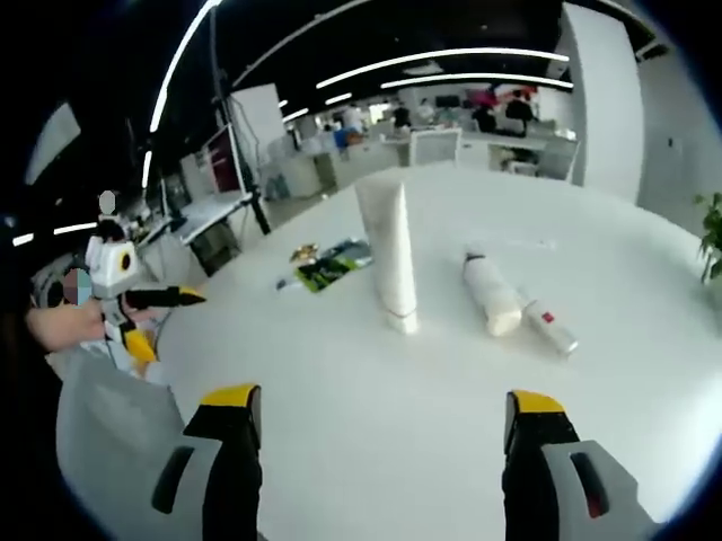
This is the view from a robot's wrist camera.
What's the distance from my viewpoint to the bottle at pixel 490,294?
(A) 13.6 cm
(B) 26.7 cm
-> B
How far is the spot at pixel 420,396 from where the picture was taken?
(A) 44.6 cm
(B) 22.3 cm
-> B
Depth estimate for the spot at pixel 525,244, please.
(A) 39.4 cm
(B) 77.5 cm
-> A
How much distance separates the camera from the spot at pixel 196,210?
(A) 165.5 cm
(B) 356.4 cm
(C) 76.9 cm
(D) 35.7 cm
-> C
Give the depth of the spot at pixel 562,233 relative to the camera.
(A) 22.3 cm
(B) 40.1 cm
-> B
